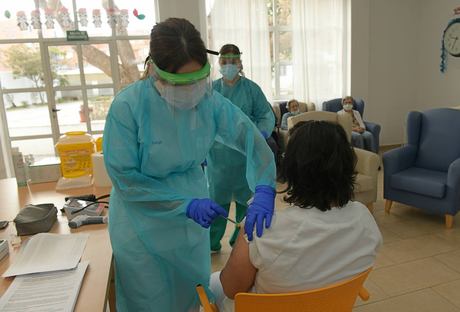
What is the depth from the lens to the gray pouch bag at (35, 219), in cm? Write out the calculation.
Opposite edges: (13, 219), (56, 219)
Physical span parallel to the image plane ≈ 17.8 cm
Span in pixels = 56 - 13 = 43 px
Focal length ≈ 350 px
Distance from the camera = focal length · physical span / span in pixels = 350 · 17.8 / 43 = 144.9 cm
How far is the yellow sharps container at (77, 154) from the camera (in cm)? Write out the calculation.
Opposite edges: (74, 131), (74, 177)
Physical span parallel to the image plane ≈ 27.2 cm
Span in pixels = 177 - 131 = 46 px
Distance from the camera = focal length · physical span / span in pixels = 350 · 27.2 / 46 = 207.0 cm
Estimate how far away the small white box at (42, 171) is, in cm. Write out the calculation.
Opposite edges: (27, 171), (60, 167)
Physical span parallel to the image plane ≈ 20.2 cm
Span in pixels = √((60 - 27)² + (171 - 167)²) = 33 px
Distance from the camera = focal length · physical span / span in pixels = 350 · 20.2 / 33 = 214.2 cm
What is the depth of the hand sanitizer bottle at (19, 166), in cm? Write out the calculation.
Opposite edges: (15, 146), (22, 186)
Physical span parallel to the image plane ≈ 23.6 cm
Span in pixels = √((22 - 15)² + (186 - 146)²) = 41 px
Distance from the camera = focal length · physical span / span in pixels = 350 · 23.6 / 41 = 201.5 cm
